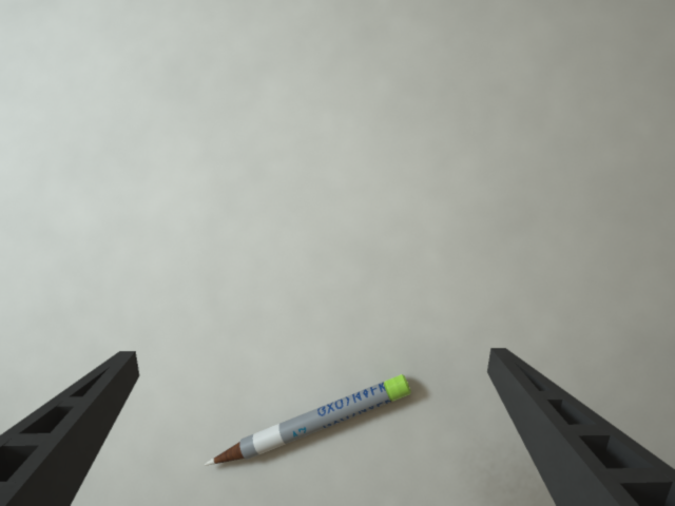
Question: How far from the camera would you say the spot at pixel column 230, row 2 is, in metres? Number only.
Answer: 0.293

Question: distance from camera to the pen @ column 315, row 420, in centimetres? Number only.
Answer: 21.6

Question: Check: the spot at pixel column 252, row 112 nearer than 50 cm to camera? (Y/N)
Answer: Y

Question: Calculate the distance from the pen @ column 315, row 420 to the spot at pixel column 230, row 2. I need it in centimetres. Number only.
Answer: 26.8

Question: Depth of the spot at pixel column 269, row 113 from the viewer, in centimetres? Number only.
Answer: 27.0

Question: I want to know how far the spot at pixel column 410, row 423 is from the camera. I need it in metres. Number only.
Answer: 0.219

